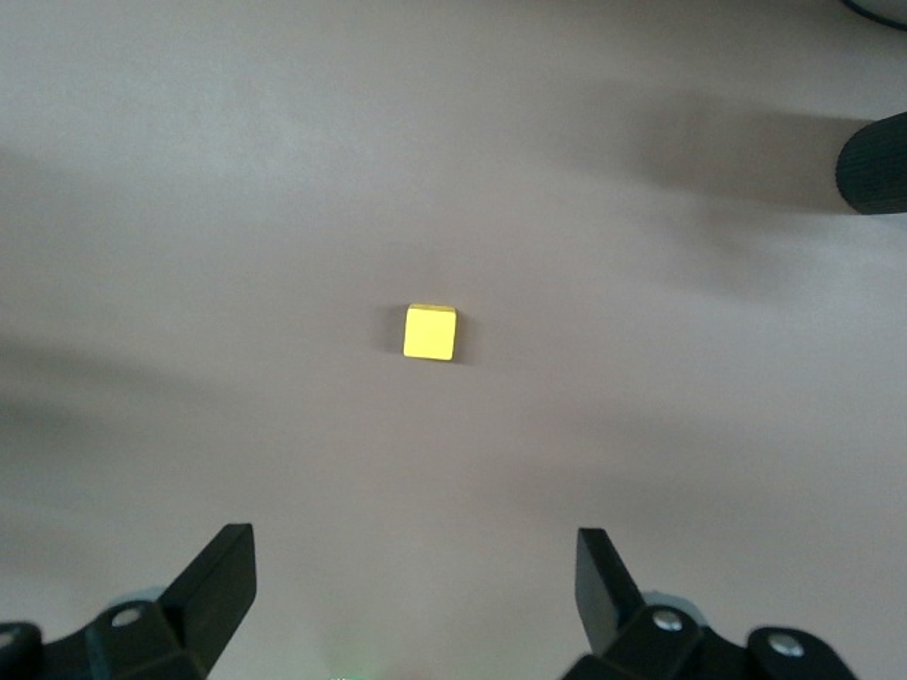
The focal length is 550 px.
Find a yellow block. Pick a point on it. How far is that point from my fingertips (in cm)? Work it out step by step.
Where the fingertips would meet: at (420, 541), depth ≈ 16.4 cm
Yellow block: at (430, 325), depth ≈ 55.4 cm
Forward = object depth - fingertip depth = 55.4 - 16.4 = 39.0 cm
Right of the fingertips ≈ -1.6 cm
Down from the fingertips ≈ -7.7 cm
Distance = √(forward² + right² + down²) = √(39.0² + (-1.6)² + (-7.7)²) = 39.8 cm
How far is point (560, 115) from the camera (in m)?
0.565
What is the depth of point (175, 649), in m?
0.106
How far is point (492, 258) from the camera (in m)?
0.592
